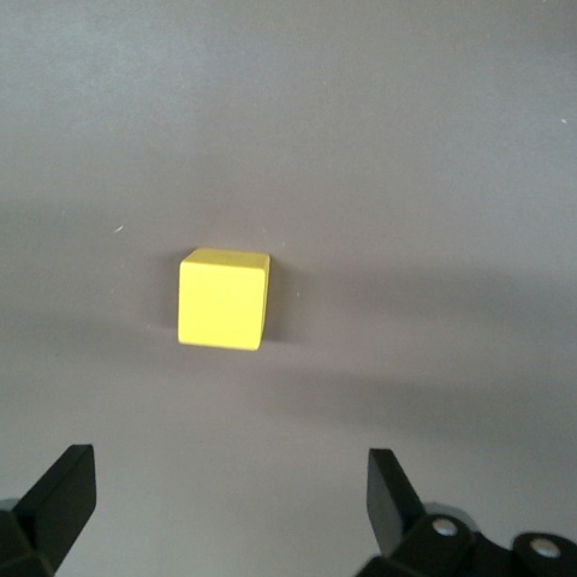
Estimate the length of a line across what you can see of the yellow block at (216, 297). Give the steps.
Physical span ≈ 5.1 cm
Edges: (180, 294), (266, 302)
Apparent span = sqrt((266 - 180)^2 + (302 - 294)^2) = 86 px
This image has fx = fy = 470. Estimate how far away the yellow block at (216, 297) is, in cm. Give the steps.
Depth = focal length * physical span / apparent span = 470 * 5.1 / 86 = 27.9 cm
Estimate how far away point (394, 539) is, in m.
0.12
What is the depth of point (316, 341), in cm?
32.2
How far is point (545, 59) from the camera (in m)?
0.26
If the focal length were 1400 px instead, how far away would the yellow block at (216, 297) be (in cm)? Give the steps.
Depth = focal length * physical span / apparent span = 1400 * 5.1 / 86 = 83.0 cm
